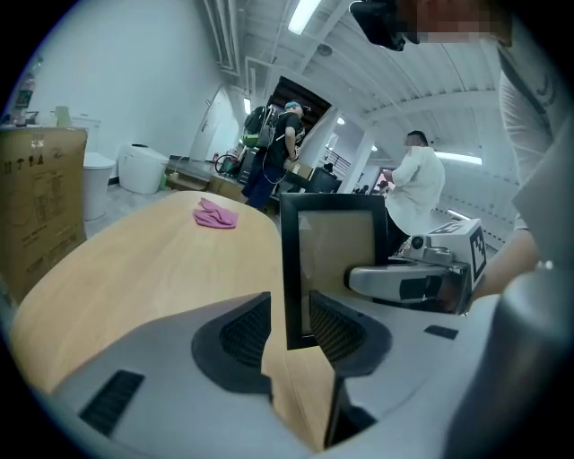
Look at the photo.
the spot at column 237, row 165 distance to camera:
2.74 m
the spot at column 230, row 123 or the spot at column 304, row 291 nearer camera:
The spot at column 304, row 291
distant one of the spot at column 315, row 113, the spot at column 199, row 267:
The spot at column 315, row 113
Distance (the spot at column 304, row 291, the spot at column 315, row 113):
3.77 m
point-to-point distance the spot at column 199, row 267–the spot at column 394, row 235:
1.19 m
